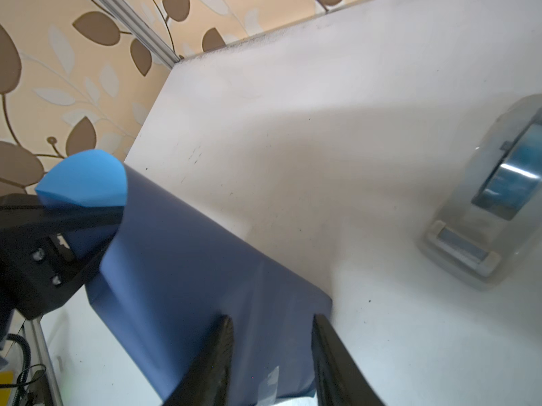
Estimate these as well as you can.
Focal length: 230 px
### what is distance of the point at (376, 313) to the camera
Use cm. Tell me briefly.
It's 19.2 centimetres away.

### What distance separates the point at (44, 115) from the camera? Use cm. Tell me briefly.
It's about 53.1 centimetres away.

### What distance is there between the point at (376, 313) and the point at (439, 326)? Use cm. Tell me briefly.
About 4.2 centimetres.

